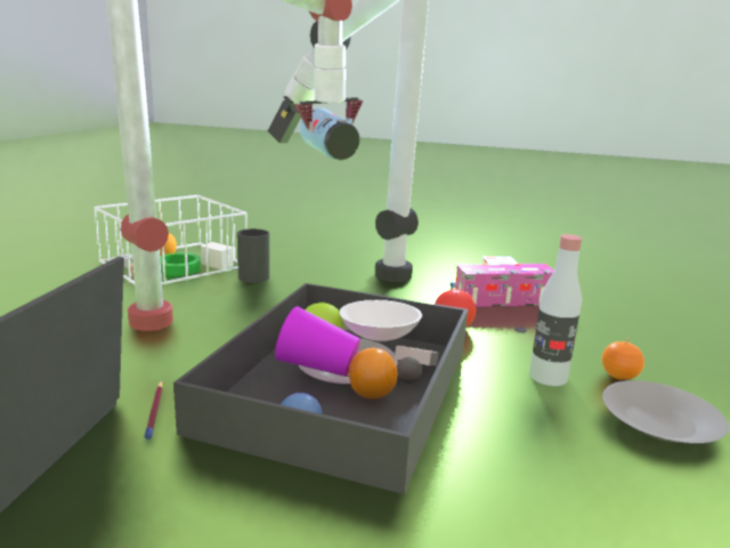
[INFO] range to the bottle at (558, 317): 884 mm
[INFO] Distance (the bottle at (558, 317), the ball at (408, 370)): 237 mm
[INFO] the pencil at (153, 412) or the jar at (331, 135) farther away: The jar
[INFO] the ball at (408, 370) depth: 877 mm
